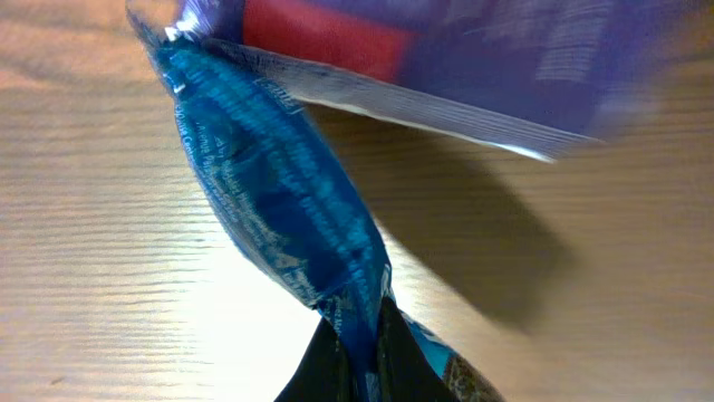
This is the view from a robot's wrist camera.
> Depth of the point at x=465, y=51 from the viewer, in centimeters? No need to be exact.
13 cm
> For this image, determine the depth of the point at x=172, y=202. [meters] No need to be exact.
0.15 m
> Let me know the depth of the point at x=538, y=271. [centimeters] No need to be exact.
16 cm
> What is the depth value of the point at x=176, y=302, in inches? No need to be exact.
7 in
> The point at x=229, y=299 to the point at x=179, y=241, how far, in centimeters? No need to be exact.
4 cm
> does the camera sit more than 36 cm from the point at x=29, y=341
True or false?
false
